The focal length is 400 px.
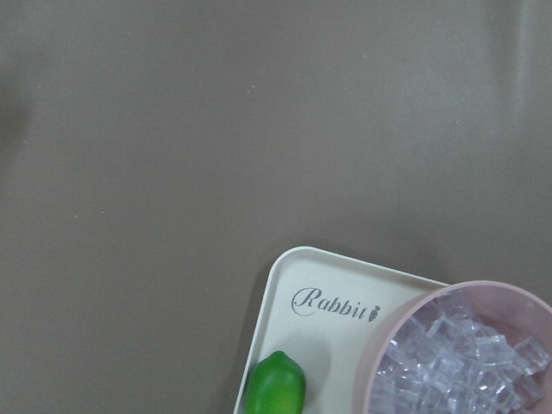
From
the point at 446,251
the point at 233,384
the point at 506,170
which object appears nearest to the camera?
the point at 233,384

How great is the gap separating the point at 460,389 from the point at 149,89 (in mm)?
377

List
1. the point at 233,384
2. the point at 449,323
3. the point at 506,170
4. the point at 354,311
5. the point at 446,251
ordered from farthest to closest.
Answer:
the point at 506,170, the point at 446,251, the point at 354,311, the point at 233,384, the point at 449,323

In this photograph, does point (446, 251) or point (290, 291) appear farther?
point (446, 251)

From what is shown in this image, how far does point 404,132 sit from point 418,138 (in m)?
0.017

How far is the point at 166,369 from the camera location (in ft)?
1.141

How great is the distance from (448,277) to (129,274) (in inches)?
12.32

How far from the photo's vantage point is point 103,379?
33.7 cm

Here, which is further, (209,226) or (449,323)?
(209,226)

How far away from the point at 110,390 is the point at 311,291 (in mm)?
193

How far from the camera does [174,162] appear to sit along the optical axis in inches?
14.72

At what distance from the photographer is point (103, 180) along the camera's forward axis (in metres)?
0.359

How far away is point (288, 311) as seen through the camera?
1.228ft

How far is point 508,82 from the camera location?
0.462 metres

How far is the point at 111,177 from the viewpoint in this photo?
1.184 feet

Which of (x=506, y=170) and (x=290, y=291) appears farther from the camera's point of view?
(x=506, y=170)

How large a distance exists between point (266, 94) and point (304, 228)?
0.139 meters

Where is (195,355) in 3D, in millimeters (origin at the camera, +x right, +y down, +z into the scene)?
(-72, 129, 354)

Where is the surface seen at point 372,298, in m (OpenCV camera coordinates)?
(0.094, 0.087, 0.392)

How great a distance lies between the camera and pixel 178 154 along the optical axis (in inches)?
14.79

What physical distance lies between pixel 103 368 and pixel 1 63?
0.930 feet

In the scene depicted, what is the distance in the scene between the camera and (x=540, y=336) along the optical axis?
0.341 metres

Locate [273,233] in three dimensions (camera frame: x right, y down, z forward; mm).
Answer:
(-2, 23, 383)
